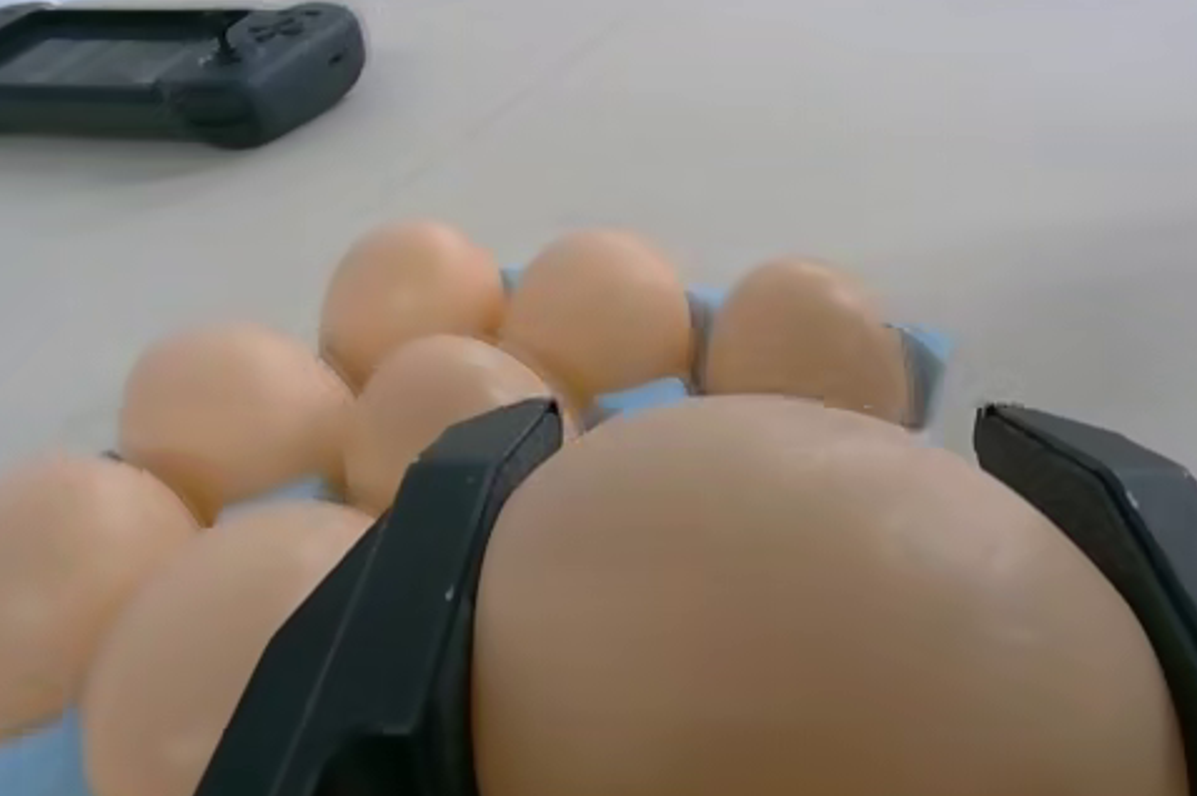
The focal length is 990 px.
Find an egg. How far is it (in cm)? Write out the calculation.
Location: (817, 712)
Edge pixels: (474, 682), (1163, 682)
Size in pixels = 1163 - 474 = 689 px
True size: about 4.5 cm
Distance from the camera = focal length * true size / size in pixels = 990 * 4.5 / 689 = 6.5 cm
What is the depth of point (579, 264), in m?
0.23
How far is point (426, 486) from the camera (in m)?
0.08
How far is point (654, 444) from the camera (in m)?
0.07
